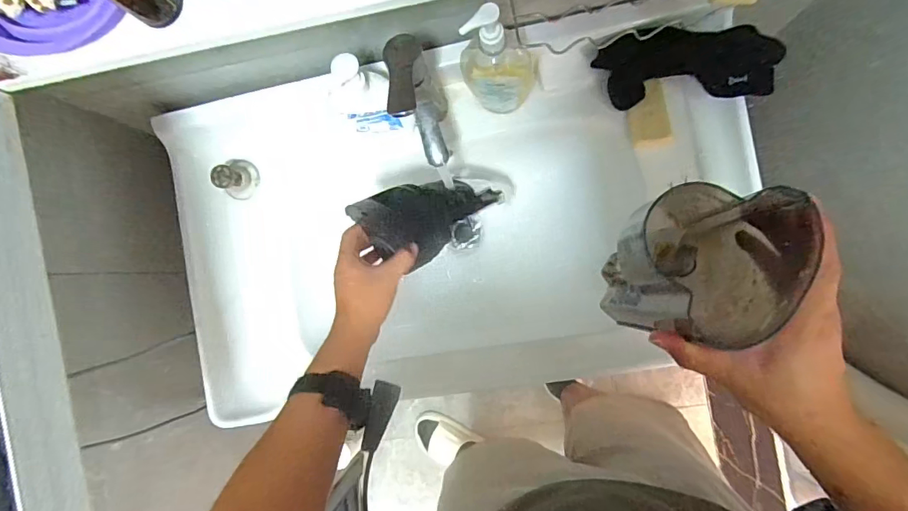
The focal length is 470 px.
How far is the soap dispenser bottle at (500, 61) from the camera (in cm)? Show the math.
Opposite edges: (466, 21), (523, 103)
True size ≈ 12.0 cm
Apparent size = √((523 − 466)² + (103 − 21)²) = 100 px
Depth = focal length × true size ÷ apparent size = 470 × 12.0 ÷ 100 = 56.4 cm
